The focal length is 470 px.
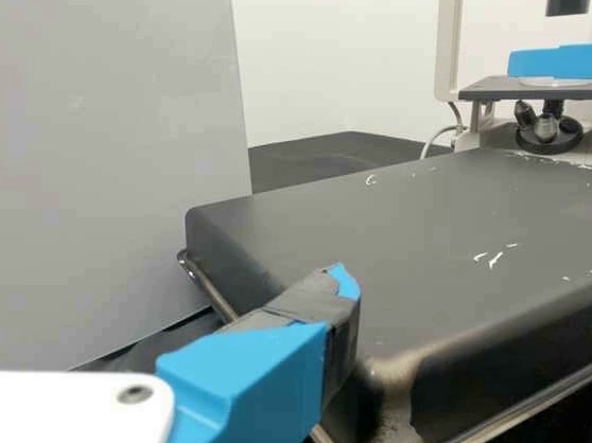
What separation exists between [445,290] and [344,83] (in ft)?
4.076

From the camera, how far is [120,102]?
1.207 ft

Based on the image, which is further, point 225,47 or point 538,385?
point 225,47

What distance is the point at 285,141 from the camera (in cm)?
140.5

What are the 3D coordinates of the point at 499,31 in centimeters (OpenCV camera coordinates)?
(40.2, -37.8, 97.6)

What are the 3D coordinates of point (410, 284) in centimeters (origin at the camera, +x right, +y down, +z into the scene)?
(6.1, 3.4, 25.6)

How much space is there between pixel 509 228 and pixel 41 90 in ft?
1.098

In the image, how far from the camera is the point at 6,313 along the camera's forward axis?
1.174 feet

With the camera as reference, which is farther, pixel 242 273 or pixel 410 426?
pixel 242 273

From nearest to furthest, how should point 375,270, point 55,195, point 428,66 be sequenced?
point 375,270, point 55,195, point 428,66

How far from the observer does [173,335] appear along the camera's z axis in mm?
440

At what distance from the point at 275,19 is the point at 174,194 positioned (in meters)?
1.011

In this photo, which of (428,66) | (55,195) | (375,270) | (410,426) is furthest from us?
(428,66)

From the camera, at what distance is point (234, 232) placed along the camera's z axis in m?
0.348

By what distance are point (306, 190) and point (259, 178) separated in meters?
0.594

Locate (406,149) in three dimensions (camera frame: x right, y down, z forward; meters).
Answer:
(0.265, -0.171, 1.152)

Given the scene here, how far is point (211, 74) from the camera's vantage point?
0.409 metres

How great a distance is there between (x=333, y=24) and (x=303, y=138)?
323mm

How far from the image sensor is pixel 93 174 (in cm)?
37.0

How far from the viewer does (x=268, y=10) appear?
4.160 ft

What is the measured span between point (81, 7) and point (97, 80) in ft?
0.159

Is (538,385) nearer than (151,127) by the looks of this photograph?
Yes

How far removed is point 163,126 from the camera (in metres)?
0.395
